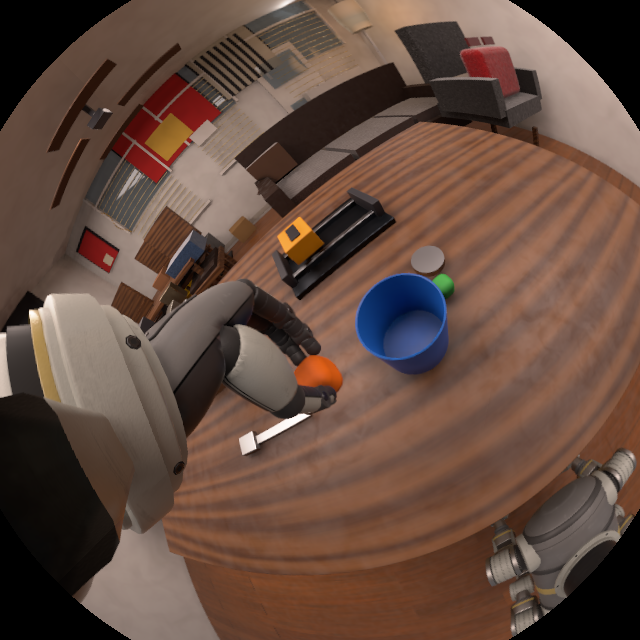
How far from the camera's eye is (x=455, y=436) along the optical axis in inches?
8.03

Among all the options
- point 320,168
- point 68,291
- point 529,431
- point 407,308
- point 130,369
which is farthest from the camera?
point 68,291

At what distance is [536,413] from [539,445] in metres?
0.04

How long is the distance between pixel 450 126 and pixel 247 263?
2.805 ft

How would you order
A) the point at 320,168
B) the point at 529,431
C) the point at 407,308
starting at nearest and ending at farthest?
the point at 529,431 < the point at 407,308 < the point at 320,168

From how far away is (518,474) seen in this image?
0.441ft

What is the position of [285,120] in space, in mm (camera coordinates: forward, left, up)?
(1638, 355, 2052)

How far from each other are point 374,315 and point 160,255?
2.65 m

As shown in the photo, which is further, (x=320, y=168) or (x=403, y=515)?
(x=320, y=168)

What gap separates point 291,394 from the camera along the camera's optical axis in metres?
0.09

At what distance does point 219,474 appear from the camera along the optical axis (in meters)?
0.38

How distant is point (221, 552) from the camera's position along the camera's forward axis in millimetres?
270

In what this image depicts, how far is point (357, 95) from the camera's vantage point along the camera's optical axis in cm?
157.3

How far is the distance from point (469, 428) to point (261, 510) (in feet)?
1.19

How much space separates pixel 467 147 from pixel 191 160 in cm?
340.7

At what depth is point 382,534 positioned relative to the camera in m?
0.18

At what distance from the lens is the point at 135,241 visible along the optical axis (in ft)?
8.60

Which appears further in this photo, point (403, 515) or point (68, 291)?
point (68, 291)

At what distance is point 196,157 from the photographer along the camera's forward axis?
2.24m

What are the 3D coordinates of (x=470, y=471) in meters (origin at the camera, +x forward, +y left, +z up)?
(0.173, -0.171, -0.173)

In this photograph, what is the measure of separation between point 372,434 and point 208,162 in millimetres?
3596

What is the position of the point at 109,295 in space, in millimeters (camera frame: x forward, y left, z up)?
(2684, 3701, 431)
